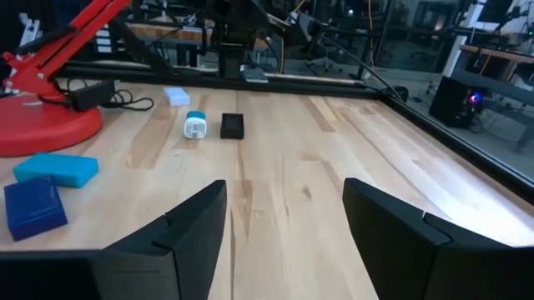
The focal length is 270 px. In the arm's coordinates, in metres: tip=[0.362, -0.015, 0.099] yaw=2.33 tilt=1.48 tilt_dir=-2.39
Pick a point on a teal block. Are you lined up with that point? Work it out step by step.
Teal block: at (56, 167)
Going straight down, the gripper lands: below the picture
Gap right in the picture ≈ -0.214 m
Gap up in the picture ≈ 0.141 m
Picture right, in the arm's axes = (cos(yaw), sin(yaw)) = (cos(2.33), sin(2.33)) = (-0.688, 0.725)
Picture up, in the arm's axes = (-sin(yaw), cos(yaw)) = (-0.725, -0.688)
Move = gap right * picture right + gap up * picture up = -0.214 * (-0.688, 0.725) + 0.141 * (-0.725, -0.688) = (0.045, -0.252) m
Goal = tip + move = (0.362, -0.015) + (0.045, -0.252) = (0.407, -0.267) m
Length of the move = sqrt(0.045^2 + (-0.252)^2) = 0.256 m
Lined up (within 0.02 m)? 0.256 >= 0.02, so no
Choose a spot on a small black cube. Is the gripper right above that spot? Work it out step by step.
Small black cube: at (233, 126)
Going straight down, the gripper lands: below the picture
Gap right in the picture ≈ -0.055 m
Gap up in the picture ≈ 0.286 m
Picture right, in the arm's axes = (cos(yaw), sin(yaw)) = (cos(2.33), sin(2.33)) = (-0.688, 0.725)
Picture up, in the arm's axes = (-sin(yaw), cos(yaw)) = (-0.725, -0.688)
Move = gap right * picture right + gap up * picture up = -0.055 * (-0.688, 0.725) + 0.286 * (-0.725, -0.688) = (-0.170, -0.237) m
Goal = tip + move = (0.362, -0.015) + (-0.170, -0.237) = (0.192, -0.252) m
Length of the move = sqrt((-0.170)^2 + (-0.237)^2) = 0.292 m
Lined up (within 0.02 m)? 0.292 >= 0.02, so no
